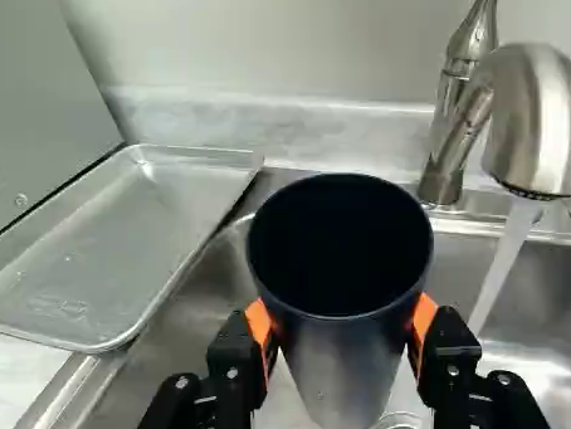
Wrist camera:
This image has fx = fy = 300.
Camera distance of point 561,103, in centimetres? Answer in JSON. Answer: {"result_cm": 11.8}
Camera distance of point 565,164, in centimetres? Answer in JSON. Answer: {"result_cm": 11.1}
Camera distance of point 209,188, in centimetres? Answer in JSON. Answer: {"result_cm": 46.7}
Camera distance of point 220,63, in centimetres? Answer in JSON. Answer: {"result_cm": 48.2}
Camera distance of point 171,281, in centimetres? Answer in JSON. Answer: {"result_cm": 29.7}
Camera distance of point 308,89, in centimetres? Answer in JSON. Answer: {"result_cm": 46.0}
